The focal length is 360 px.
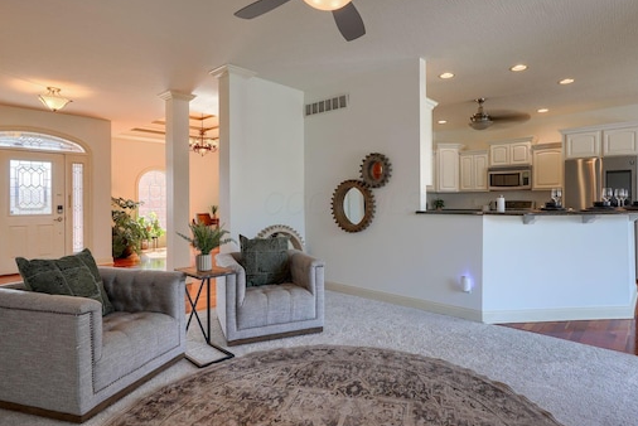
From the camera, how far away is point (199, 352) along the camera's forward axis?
2.99 meters

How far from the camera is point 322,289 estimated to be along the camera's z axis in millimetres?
3321

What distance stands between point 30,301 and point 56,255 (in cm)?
570

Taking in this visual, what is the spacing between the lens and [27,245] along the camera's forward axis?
21.5ft

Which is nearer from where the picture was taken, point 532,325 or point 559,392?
point 559,392

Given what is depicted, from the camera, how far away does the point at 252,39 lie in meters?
3.54

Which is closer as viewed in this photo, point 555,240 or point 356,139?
point 555,240

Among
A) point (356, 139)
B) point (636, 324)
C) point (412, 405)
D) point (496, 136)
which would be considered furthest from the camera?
point (496, 136)

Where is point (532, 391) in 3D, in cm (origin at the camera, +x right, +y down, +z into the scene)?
(137, 113, 225)

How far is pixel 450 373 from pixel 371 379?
567 mm

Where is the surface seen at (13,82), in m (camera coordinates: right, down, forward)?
(-4.00, -1.73, 4.99)

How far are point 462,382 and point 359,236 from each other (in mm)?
2447

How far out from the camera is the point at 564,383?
2.33m

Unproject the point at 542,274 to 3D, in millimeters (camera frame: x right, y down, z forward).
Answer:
(2316, 629, 3594)

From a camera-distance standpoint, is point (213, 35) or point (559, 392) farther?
point (213, 35)

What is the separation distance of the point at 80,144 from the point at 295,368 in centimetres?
649

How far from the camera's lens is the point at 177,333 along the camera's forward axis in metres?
2.74

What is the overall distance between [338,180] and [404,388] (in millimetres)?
3011

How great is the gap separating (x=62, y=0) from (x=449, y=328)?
4.31m

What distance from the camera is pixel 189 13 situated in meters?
3.08

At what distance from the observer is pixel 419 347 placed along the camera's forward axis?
2977mm

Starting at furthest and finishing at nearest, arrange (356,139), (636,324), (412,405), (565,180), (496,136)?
(496,136) > (565,180) > (356,139) > (636,324) > (412,405)

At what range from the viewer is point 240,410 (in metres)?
2.13
